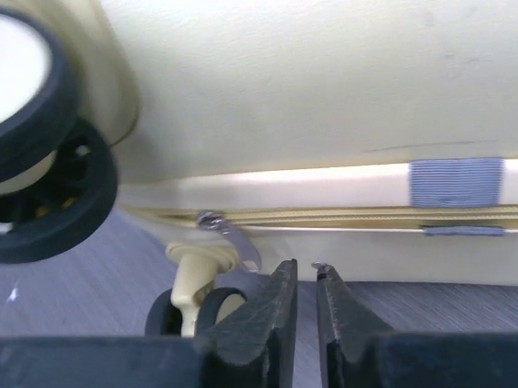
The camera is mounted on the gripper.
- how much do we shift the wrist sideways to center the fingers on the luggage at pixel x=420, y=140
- 40 mm right
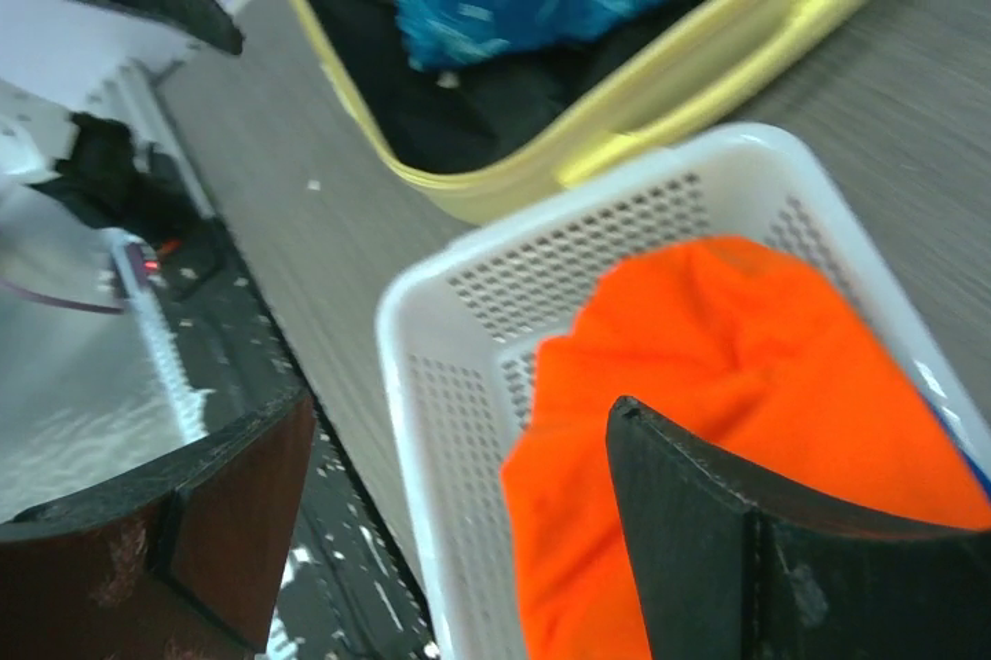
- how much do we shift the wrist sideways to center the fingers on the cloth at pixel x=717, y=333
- 126 mm right
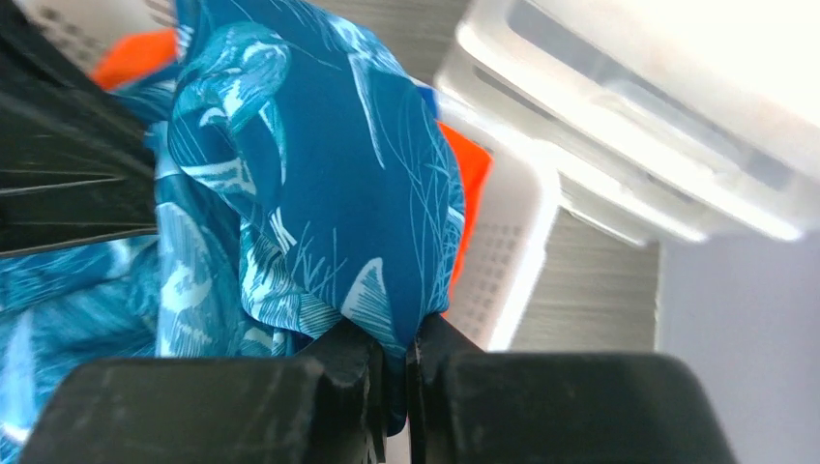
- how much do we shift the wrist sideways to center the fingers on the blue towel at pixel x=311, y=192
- 18 mm left
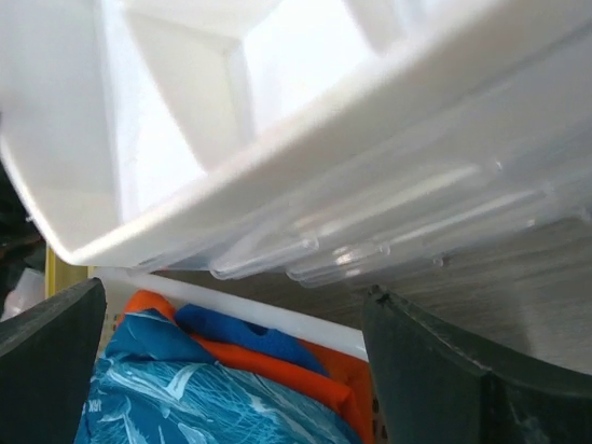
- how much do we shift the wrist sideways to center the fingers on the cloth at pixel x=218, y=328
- 11 mm left
